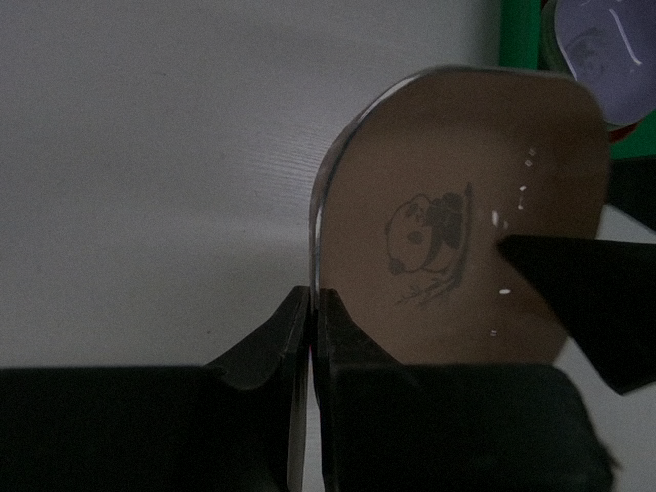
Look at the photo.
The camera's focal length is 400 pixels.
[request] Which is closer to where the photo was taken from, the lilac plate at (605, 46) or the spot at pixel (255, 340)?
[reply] spot at pixel (255, 340)
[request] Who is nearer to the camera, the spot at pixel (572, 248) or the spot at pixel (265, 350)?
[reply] spot at pixel (265, 350)
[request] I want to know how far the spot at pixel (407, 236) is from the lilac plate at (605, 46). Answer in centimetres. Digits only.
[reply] 40.0
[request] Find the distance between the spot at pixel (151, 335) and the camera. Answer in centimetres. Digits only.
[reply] 32.0
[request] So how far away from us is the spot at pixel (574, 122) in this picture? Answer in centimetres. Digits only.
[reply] 16.1
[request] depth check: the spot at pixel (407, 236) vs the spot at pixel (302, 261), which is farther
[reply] spot at pixel (302, 261)
